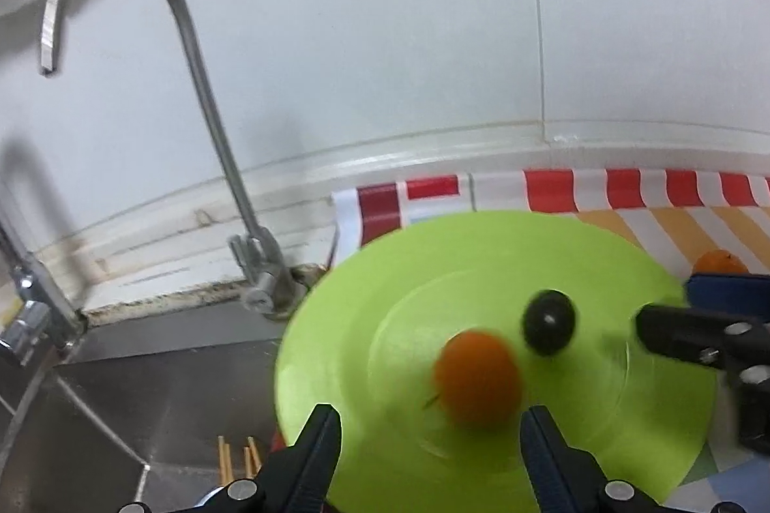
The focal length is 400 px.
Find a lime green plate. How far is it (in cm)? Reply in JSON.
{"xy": [436, 488], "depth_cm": 14.5}
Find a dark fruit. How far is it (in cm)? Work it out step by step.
Pixel: (549, 320)
Endpoints: (549, 290), (549, 355)
Apparent size = 355 - 290 = 65 px
True size: about 3.0 cm
Distance = focal length * true size / apparent size = 400 * 3.0 / 65 = 18.5 cm
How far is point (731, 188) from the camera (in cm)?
29.8
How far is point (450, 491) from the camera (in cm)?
14.4
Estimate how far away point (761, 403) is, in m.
0.06
